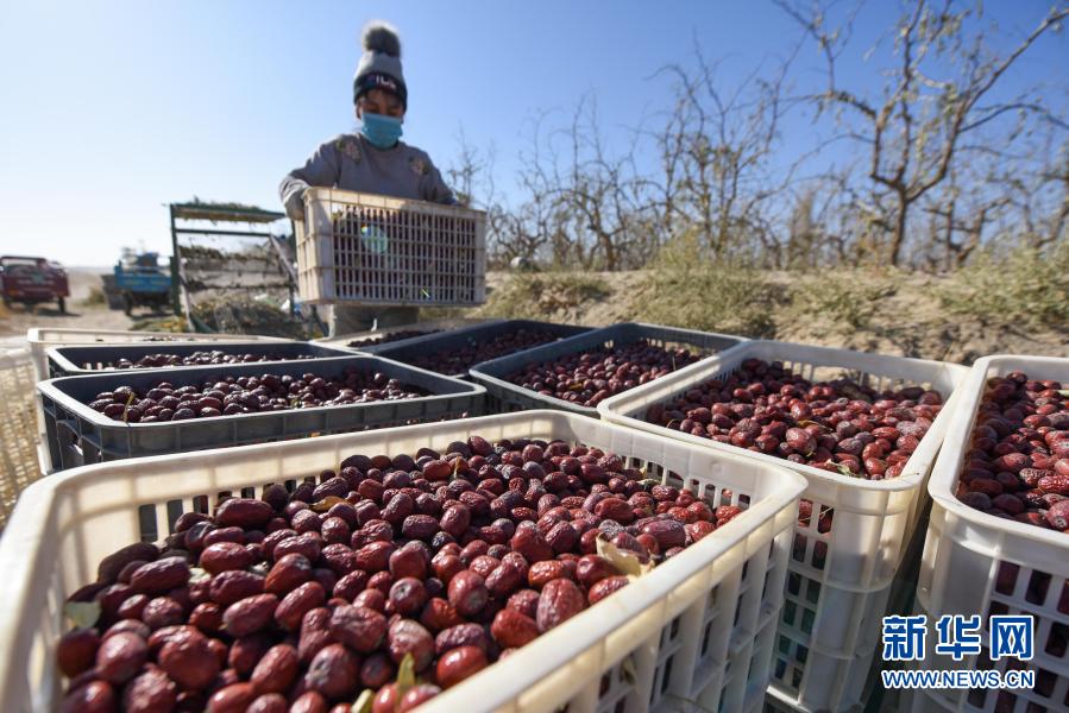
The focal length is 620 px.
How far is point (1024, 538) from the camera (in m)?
0.66
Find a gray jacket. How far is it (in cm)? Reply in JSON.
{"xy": [364, 172], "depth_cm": 193.8}
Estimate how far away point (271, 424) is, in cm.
95.4
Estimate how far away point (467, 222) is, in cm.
191.2
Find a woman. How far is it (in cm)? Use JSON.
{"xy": [371, 162], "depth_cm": 196.4}
